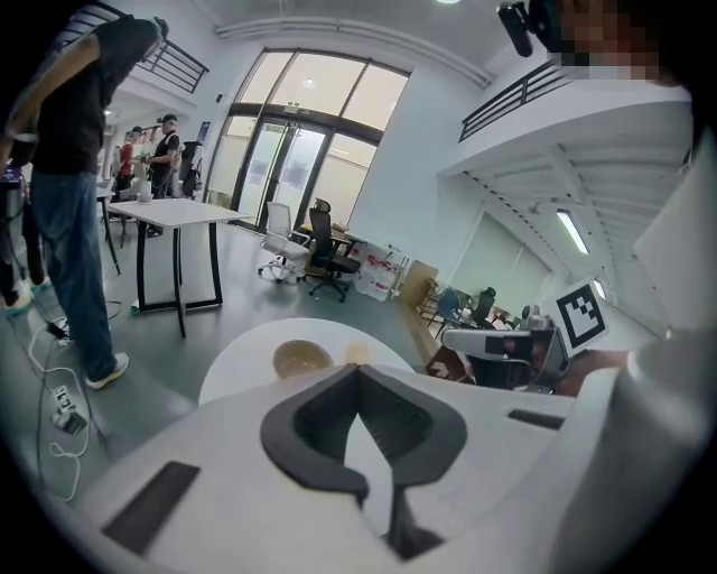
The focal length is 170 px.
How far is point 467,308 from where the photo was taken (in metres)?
3.57

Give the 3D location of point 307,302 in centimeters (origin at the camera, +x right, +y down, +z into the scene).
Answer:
(-53.1, 20.1, 178.3)

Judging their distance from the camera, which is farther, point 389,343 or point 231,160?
point 231,160

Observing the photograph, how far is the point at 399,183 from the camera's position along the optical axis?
8.810 feet

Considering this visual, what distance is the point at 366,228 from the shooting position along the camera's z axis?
2957mm

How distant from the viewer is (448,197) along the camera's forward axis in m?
2.77

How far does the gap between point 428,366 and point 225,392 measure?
5.752ft

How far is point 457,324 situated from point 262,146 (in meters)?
5.12

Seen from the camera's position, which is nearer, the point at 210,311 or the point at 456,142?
the point at 210,311

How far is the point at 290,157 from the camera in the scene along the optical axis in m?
2.67

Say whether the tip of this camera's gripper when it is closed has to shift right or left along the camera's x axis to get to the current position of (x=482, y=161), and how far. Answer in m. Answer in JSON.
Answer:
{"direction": "right", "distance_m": 1.687}

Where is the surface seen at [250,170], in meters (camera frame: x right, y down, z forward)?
(-2.133, -2.273, 2.687)

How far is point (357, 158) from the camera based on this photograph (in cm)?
277.0

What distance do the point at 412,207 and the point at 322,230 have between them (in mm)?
1848

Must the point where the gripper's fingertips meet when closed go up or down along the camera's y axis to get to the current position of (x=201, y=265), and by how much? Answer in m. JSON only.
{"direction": "up", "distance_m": 0.262}

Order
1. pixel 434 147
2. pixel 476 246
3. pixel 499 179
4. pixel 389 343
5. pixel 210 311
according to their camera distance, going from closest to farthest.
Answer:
pixel 210 311 < pixel 389 343 < pixel 499 179 < pixel 434 147 < pixel 476 246

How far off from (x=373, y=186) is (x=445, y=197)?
1.38 m

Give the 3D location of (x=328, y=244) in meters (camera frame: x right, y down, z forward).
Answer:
(-0.335, -0.471, 2.002)

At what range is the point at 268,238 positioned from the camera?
5.632 ft

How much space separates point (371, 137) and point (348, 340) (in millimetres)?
3589

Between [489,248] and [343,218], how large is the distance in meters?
3.27

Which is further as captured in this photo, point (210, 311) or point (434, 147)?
point (434, 147)

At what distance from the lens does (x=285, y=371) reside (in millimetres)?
284

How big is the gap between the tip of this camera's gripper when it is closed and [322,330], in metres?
0.40

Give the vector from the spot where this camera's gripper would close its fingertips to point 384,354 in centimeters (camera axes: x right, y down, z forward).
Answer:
(7.9, 16.6, 38.2)

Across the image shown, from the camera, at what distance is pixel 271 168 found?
269.8cm

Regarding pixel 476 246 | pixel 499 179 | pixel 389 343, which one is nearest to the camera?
pixel 389 343
